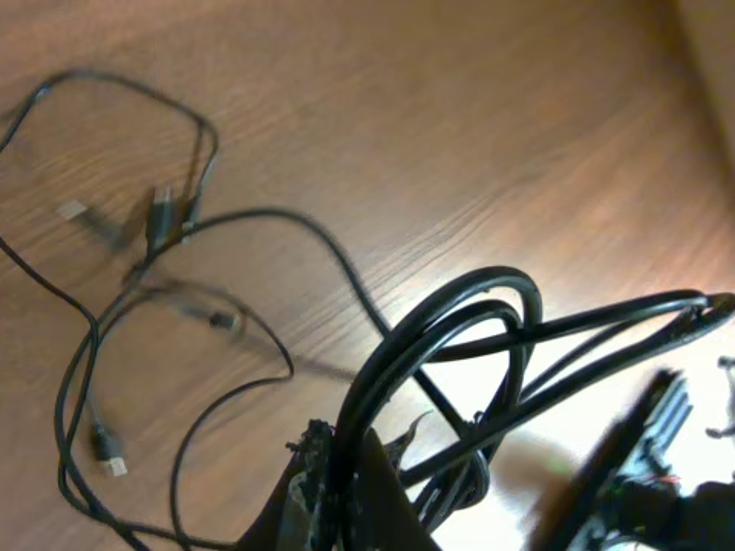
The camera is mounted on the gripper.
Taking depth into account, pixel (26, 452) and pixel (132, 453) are 0.061 m apart.
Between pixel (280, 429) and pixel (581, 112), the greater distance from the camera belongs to pixel (581, 112).
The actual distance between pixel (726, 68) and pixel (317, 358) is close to 0.745 m.
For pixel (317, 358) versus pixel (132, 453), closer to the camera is pixel (132, 453).
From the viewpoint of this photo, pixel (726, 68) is 0.729 m away.
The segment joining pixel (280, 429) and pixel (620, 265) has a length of 0.472 m.
